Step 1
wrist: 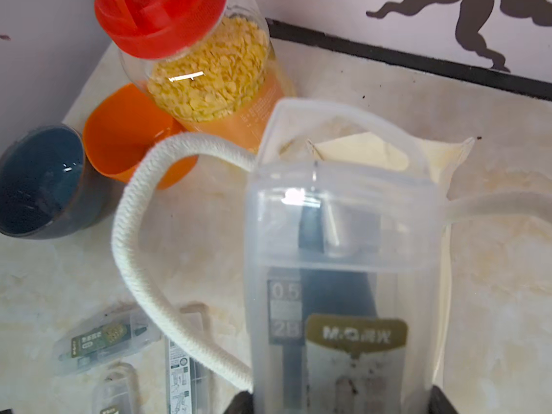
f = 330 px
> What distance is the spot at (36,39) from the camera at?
60.8 cm
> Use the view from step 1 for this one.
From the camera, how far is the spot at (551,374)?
25.9 cm
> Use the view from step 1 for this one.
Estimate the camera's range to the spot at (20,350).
48.2 cm
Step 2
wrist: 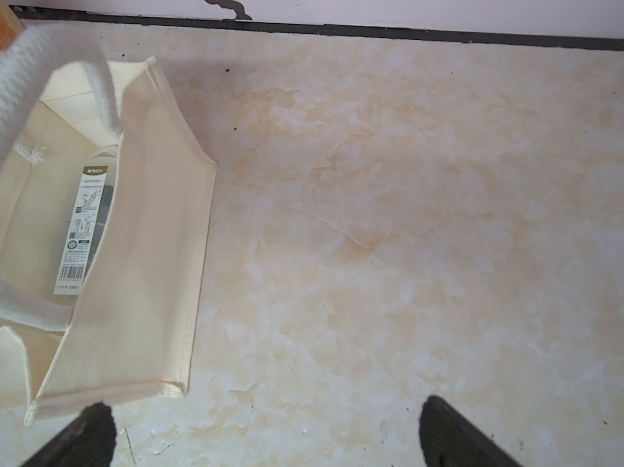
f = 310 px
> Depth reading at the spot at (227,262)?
32.9 cm
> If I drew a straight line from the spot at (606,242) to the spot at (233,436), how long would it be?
41.4 cm
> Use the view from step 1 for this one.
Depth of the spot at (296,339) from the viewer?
7.2 cm
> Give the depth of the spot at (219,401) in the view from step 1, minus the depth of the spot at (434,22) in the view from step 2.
-8.9 cm
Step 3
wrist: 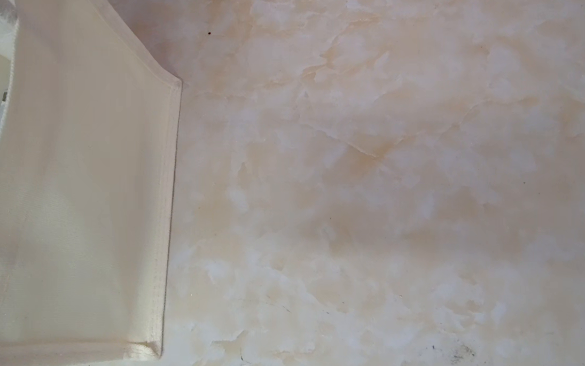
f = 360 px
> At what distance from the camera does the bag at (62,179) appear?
20.8 cm
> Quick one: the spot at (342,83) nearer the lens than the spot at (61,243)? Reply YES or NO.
NO
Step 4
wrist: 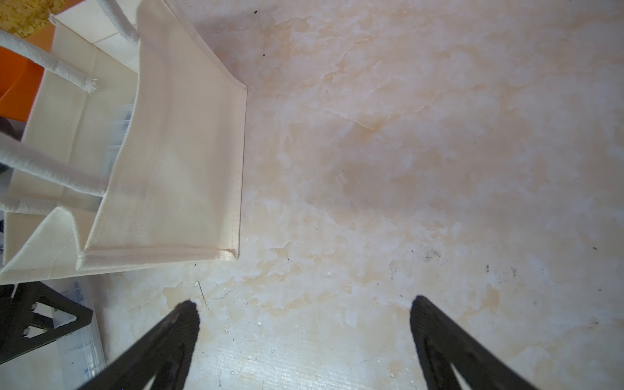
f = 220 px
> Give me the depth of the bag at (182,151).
21.2 cm
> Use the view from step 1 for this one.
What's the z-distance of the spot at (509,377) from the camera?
27.2 cm
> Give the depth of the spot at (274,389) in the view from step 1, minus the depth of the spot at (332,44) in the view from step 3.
-28.1 cm
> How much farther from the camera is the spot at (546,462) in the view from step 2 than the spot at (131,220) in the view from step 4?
12.7 cm
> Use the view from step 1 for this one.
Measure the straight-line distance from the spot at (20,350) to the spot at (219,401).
28.0 cm
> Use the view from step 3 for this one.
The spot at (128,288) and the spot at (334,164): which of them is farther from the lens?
The spot at (334,164)
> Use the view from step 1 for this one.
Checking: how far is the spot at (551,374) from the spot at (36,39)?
80.8 cm
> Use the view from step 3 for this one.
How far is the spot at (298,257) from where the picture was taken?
29.0 cm
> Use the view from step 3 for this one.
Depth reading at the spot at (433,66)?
33.7 cm
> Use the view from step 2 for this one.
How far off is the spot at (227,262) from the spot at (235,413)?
13.8 cm
